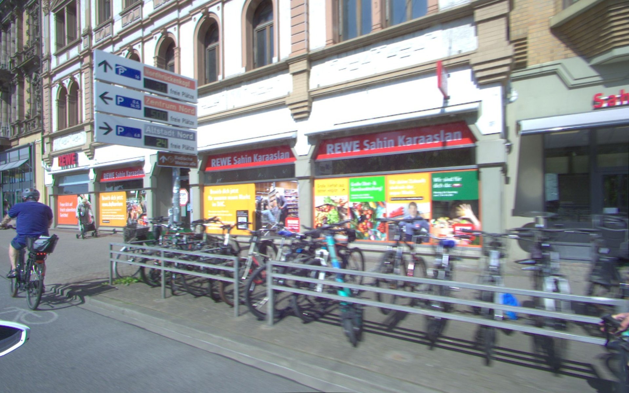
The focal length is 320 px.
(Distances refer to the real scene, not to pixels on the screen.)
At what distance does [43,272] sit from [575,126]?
930 centimetres

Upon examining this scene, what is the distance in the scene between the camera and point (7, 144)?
22105 mm

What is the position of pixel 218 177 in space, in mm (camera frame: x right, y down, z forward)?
(-3649, -928, 12208)

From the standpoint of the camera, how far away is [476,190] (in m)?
6.90

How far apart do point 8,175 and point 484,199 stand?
95.7 feet

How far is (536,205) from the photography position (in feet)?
24.4

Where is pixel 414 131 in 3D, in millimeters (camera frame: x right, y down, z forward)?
(2343, -1601, 7580)

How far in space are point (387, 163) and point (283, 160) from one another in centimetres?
554

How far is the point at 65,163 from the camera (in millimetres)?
16846

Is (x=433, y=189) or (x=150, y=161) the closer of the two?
(x=433, y=189)

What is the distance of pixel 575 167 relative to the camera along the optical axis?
858cm

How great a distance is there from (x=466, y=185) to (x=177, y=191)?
11.3 metres

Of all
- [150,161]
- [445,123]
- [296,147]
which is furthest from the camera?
[150,161]

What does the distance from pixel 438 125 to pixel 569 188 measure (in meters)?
5.51

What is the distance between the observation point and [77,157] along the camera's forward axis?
1614 cm

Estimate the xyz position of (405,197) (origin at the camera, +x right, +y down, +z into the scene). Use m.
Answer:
(2.17, -0.10, 7.69)

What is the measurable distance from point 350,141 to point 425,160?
5.42 m

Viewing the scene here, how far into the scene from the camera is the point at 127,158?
13.9 meters

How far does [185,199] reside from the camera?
13.3 m

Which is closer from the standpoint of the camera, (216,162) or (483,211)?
(483,211)

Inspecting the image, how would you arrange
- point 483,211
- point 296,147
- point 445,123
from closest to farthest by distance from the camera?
point 483,211, point 445,123, point 296,147

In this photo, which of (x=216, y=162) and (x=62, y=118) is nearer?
(x=216, y=162)

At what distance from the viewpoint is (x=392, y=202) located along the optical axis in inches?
312
